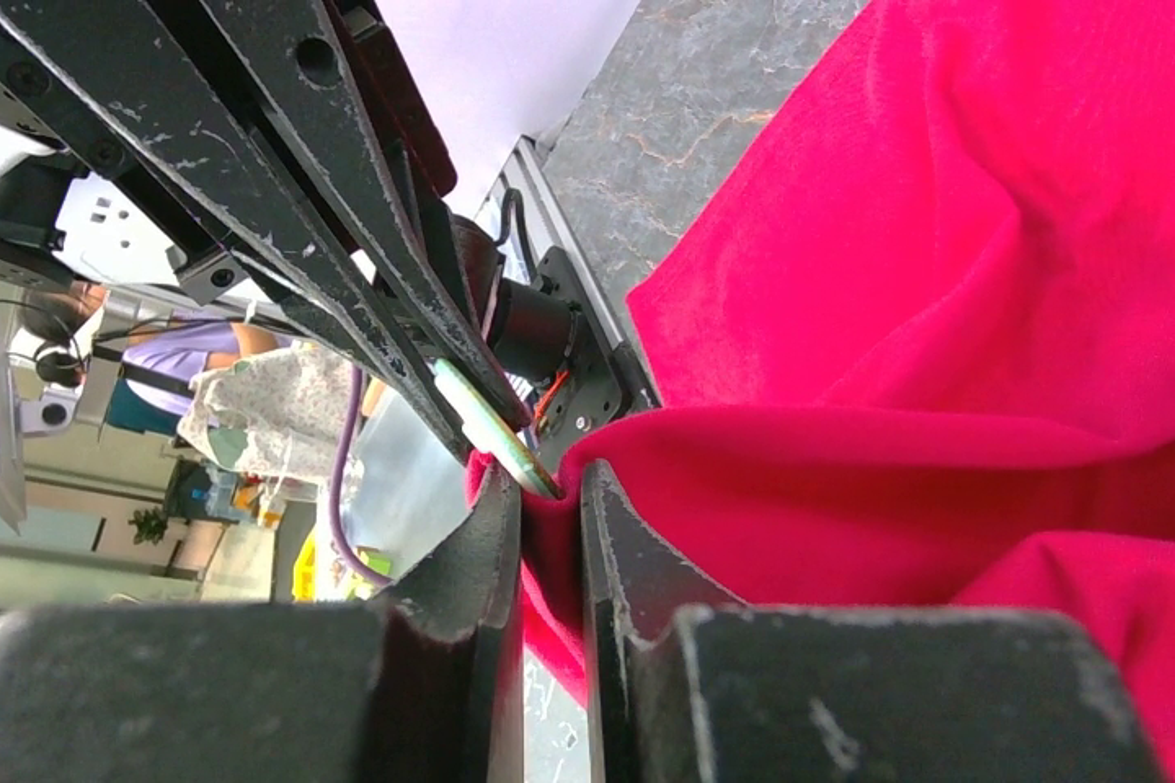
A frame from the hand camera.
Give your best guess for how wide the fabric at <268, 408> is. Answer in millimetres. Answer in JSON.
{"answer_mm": 177}
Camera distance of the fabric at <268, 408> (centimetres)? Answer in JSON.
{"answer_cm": 85.5}
